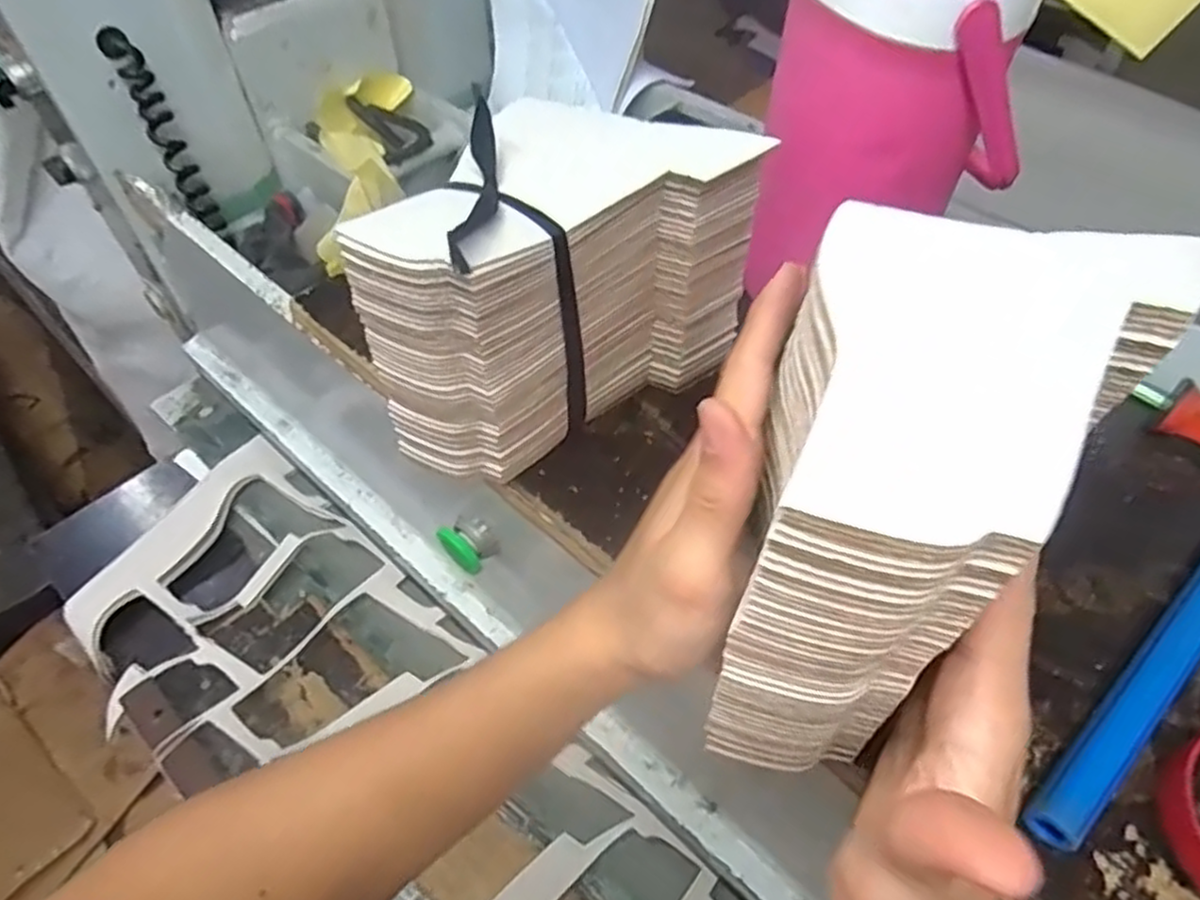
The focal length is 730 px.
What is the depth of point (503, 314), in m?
0.33
